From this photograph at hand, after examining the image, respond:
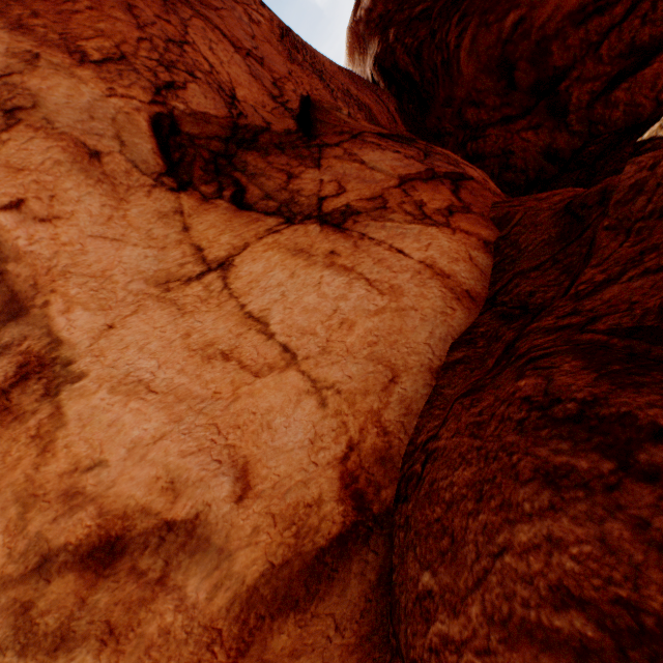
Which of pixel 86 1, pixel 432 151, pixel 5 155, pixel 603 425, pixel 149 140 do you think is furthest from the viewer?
pixel 432 151

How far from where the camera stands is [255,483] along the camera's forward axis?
3160 millimetres

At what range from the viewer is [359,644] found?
311cm

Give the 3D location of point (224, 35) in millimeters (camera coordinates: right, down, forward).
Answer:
(-2200, -6068, 6801)

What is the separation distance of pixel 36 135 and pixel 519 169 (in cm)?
1444

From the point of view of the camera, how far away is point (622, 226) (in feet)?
8.20

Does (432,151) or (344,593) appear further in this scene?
(432,151)

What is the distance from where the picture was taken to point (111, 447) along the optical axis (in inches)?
119

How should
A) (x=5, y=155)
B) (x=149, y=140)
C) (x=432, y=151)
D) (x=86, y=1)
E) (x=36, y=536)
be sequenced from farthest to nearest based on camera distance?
(x=432, y=151), (x=86, y=1), (x=149, y=140), (x=5, y=155), (x=36, y=536)

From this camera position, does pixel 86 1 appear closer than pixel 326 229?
No

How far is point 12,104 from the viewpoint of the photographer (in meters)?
4.12

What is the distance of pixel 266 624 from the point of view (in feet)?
9.69

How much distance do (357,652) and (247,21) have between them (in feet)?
38.8

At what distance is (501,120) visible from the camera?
38.5 feet

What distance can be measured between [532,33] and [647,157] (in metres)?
11.7

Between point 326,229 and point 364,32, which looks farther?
point 364,32

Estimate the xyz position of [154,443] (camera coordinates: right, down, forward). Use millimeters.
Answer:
(-1648, 1049, 3094)

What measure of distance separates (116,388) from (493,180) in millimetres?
14975

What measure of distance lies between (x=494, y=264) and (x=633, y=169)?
6.62ft

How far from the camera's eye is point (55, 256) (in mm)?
3811

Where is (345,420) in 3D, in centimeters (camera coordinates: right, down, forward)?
(15, 93, 347)

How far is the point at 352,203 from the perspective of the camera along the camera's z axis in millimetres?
4891

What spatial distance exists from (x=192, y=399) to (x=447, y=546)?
2537 mm
